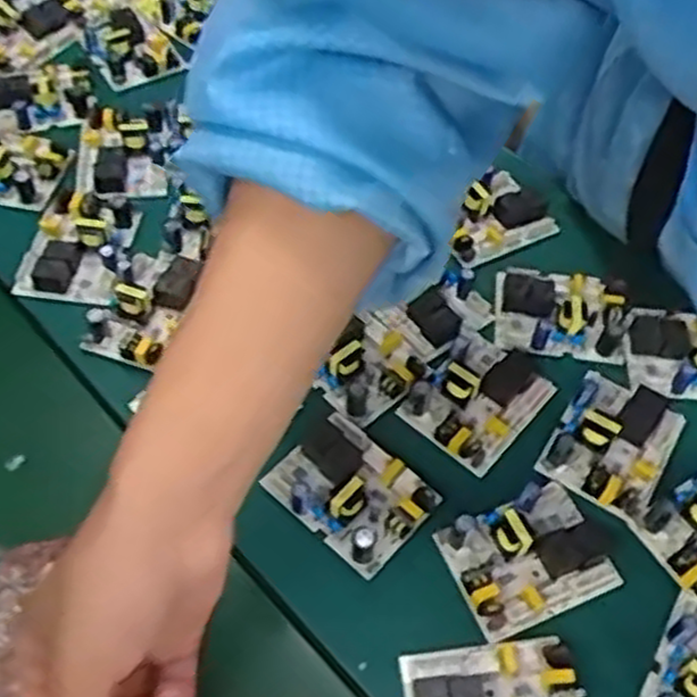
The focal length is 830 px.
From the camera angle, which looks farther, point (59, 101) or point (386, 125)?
point (59, 101)

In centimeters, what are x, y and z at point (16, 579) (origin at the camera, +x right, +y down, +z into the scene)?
(-16.6, 11.5, 41.6)

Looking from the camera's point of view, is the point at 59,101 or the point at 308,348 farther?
the point at 59,101

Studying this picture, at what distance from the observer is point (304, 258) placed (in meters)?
0.32

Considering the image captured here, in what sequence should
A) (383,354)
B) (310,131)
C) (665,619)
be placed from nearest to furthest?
(310,131)
(665,619)
(383,354)

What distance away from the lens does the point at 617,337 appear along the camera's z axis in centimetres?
52.4

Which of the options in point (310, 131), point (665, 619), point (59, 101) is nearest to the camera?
point (310, 131)

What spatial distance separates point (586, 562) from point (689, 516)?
0.07m

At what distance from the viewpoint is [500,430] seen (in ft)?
1.57

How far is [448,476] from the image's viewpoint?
18.41 inches

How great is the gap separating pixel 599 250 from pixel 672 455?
0.573ft

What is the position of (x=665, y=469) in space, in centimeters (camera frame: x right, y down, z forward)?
(18.3, 7.0, 48.3)

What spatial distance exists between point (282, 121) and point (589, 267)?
353 millimetres

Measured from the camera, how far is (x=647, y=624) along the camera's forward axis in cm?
42.4

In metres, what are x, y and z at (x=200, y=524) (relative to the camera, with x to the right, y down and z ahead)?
(-0.057, 0.068, 0.323)

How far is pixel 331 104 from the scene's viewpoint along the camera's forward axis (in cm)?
30.6

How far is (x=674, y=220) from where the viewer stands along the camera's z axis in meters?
0.47

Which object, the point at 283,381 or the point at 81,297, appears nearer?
the point at 283,381

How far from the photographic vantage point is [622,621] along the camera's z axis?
1.389 feet

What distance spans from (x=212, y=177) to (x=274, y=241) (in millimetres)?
40

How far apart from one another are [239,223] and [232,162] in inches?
0.93

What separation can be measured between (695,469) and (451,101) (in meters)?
0.28

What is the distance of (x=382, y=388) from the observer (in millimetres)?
492
